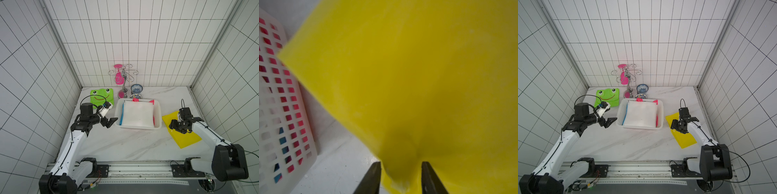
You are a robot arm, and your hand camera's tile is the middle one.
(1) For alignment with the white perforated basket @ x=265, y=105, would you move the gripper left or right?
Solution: left
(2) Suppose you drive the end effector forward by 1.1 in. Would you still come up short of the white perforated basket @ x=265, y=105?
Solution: yes
